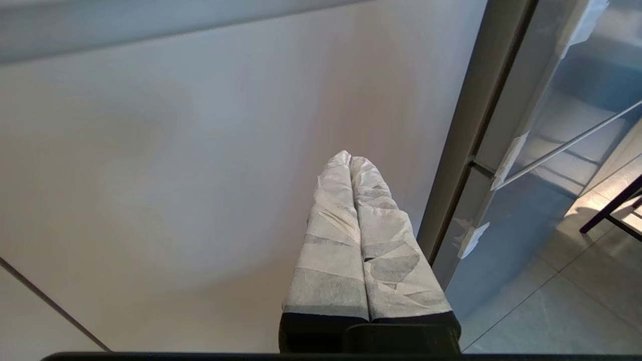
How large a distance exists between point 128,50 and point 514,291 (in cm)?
140.7

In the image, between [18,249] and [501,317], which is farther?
[501,317]

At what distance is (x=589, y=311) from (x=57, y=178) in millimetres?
1563

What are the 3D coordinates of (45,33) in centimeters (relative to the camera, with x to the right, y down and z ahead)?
(-16.5, -9.0, 19.4)

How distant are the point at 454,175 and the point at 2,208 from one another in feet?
1.89

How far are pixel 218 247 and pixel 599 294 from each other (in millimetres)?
1478

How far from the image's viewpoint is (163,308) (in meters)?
0.38

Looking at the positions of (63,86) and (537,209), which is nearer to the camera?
(63,86)

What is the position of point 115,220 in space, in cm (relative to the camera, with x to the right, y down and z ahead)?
(-18.0, 3.2, 28.2)

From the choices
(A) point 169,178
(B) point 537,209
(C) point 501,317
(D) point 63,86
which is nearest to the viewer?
(D) point 63,86

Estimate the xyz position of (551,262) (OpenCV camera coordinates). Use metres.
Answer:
(0.928, 0.317, 1.304)

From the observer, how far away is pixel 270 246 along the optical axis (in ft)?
1.37

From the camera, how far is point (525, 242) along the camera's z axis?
35.84 inches

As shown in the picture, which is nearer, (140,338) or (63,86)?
(63,86)

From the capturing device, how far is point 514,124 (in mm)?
445

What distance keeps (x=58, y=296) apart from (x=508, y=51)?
56.7 cm

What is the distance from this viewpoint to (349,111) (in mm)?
355

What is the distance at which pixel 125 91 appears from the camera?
228 millimetres

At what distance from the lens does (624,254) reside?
133.8 cm

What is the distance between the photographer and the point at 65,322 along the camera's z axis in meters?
0.32

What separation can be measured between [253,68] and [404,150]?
0.26 metres

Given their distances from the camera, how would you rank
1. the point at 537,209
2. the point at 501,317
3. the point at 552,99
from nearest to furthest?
the point at 552,99 → the point at 537,209 → the point at 501,317

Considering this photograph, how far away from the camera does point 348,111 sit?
354 millimetres
